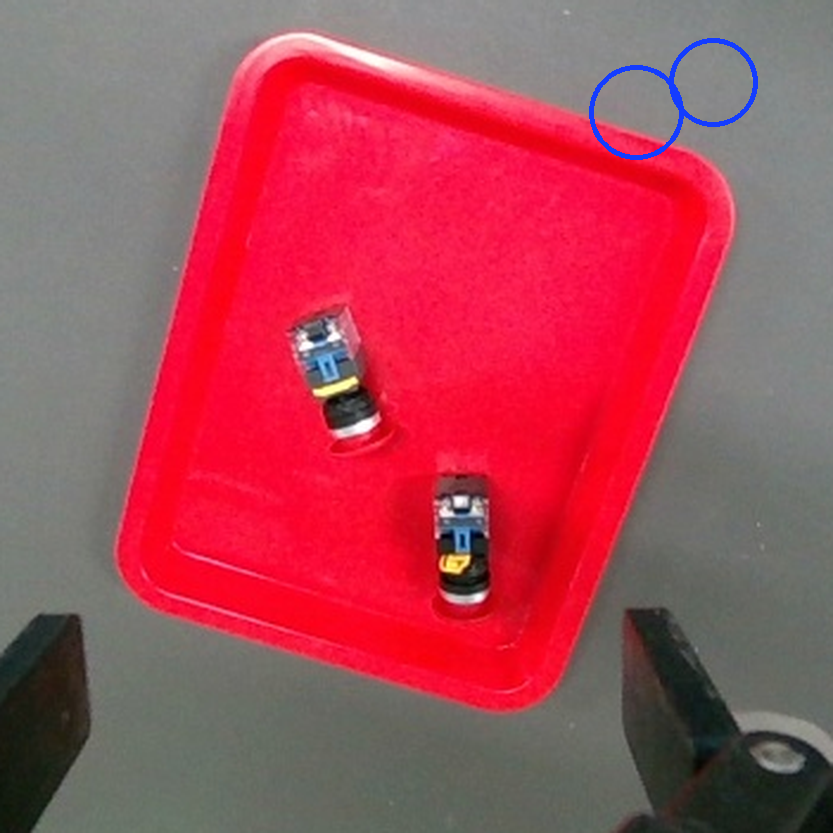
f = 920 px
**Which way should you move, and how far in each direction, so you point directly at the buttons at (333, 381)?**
3.3 cm left; 0.4 cm up

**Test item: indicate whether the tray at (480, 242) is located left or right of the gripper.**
right

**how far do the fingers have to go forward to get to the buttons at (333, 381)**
approx. 31.8 cm

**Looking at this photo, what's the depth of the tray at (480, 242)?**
approx. 50.1 cm

